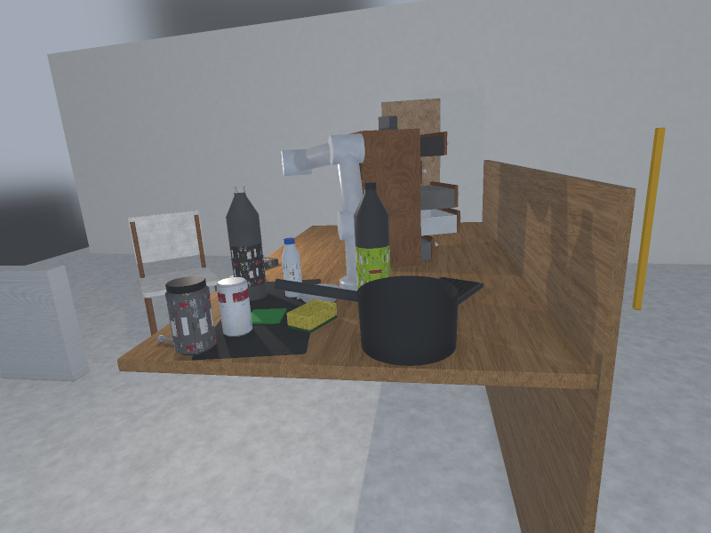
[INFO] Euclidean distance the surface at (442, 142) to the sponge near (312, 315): 775 mm.
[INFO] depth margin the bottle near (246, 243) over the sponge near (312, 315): 193 mm.
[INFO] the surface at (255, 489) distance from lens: 1551 mm.
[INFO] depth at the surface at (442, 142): 1388 mm.
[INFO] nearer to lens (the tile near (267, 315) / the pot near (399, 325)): The pot.
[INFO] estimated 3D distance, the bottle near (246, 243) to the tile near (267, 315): 218 mm.
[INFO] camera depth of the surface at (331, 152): 1187 mm.
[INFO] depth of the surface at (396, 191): 1379 mm.
